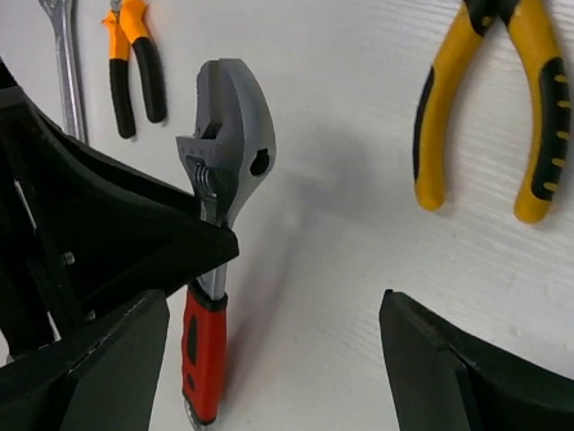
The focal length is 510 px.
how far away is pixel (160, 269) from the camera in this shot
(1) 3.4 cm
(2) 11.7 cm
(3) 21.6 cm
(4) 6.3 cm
3
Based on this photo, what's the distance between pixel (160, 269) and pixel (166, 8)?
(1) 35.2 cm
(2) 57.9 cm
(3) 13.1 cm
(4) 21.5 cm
4
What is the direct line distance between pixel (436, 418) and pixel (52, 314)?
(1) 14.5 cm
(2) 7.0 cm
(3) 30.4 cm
1
